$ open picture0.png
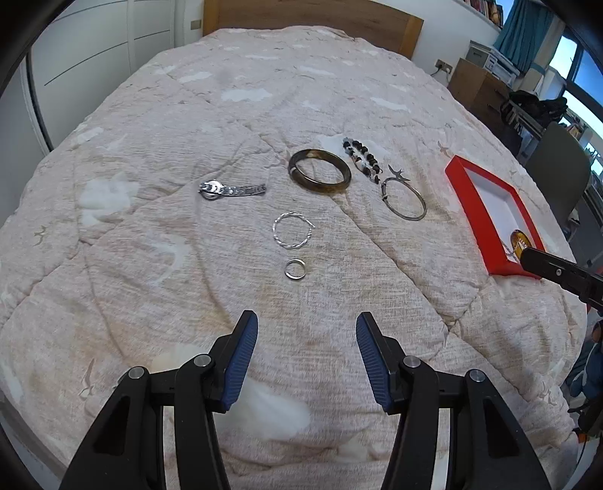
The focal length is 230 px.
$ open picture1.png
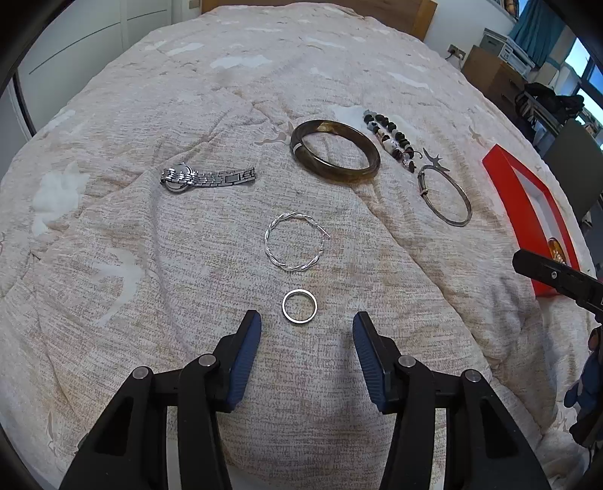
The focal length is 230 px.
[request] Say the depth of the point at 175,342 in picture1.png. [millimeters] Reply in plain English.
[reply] Relative to the camera, the point at 175,342 in picture1.png sits at a depth of 108 millimetres.
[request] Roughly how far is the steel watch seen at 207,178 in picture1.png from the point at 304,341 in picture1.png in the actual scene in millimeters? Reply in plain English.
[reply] As the crow flies, the steel watch seen at 207,178 in picture1.png to the point at 304,341 in picture1.png is 128 millimetres.
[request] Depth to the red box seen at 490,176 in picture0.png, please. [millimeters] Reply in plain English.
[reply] The distance between the lens and the red box seen at 490,176 in picture0.png is 326 millimetres.
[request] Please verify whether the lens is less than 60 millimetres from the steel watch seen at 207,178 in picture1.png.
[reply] no
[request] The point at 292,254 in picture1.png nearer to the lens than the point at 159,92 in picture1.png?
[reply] yes
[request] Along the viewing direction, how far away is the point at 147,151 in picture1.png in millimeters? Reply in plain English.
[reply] Relative to the camera, the point at 147,151 in picture1.png sits at a depth of 146 millimetres.
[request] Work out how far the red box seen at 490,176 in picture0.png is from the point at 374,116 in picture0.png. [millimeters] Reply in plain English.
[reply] The distance of the red box seen at 490,176 in picture0.png from the point at 374,116 in picture0.png is about 268 millimetres.
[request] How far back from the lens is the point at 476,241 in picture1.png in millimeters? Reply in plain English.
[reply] In camera coordinates, the point at 476,241 in picture1.png has a depth of 169 millimetres.
